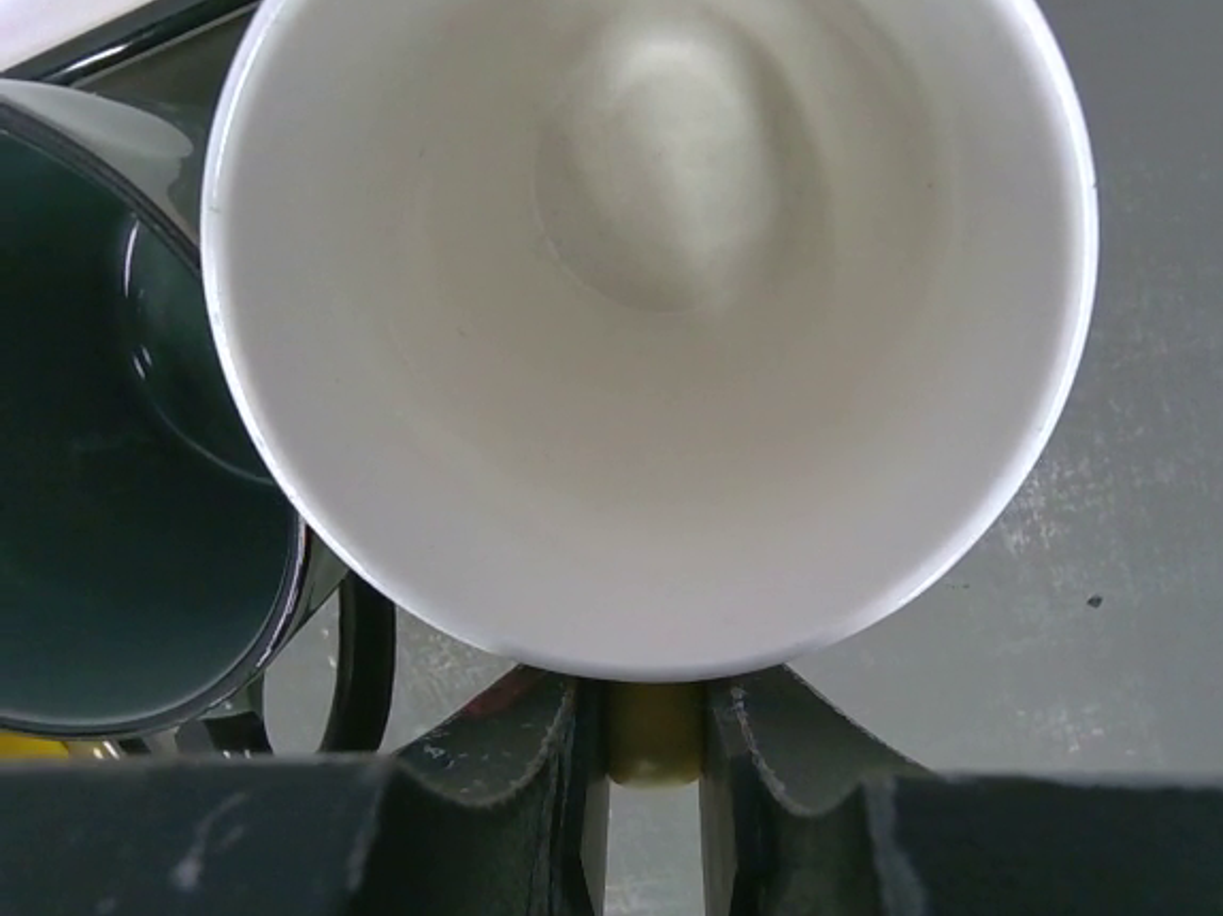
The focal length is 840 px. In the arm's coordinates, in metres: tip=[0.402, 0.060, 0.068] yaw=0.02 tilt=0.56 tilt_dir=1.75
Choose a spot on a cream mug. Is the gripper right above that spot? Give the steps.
Cream mug: pixel (650, 286)
Spot straight below the gripper: (660, 597)
Error right in the image ≈ -0.004 m
Error up in the image ≈ 0.052 m
Image right, in the arm's axes = (cos(yaw), sin(yaw)) = (cos(0.02), sin(0.02)) = (1.000, 0.020)
Image up, in the arm's axes = (-sin(yaw), cos(yaw)) = (-0.020, 1.000)
Move = error right × image right + error up × image up = -0.004 × (1.000, 0.020) + 0.052 × (-0.020, 1.000) = (-0.005, 0.052) m
Target = tip + move = (0.402, 0.060) + (-0.005, 0.052) = (0.397, 0.112) m
Length of the move = √((-0.005)² + 0.052²) = 0.052 m
Lined up (within 0.02 m)? 0.052 ≥ 0.02, so no
